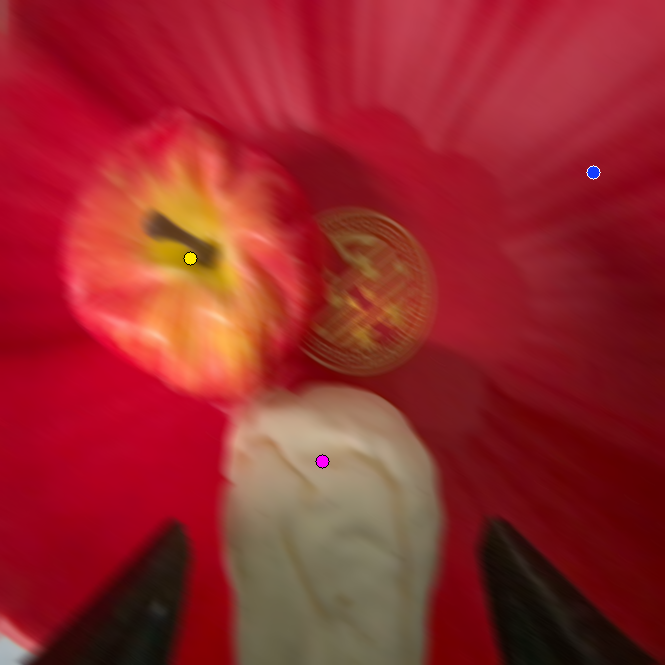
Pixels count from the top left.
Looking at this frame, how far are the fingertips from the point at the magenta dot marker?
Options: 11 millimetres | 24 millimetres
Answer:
24 millimetres
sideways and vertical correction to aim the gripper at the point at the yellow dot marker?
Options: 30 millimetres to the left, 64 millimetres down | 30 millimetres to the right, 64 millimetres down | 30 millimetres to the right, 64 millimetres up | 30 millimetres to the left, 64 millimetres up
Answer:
30 millimetres to the left, 64 millimetres up
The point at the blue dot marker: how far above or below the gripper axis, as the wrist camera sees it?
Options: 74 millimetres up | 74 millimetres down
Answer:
74 millimetres up
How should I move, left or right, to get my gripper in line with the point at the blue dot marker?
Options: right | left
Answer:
right
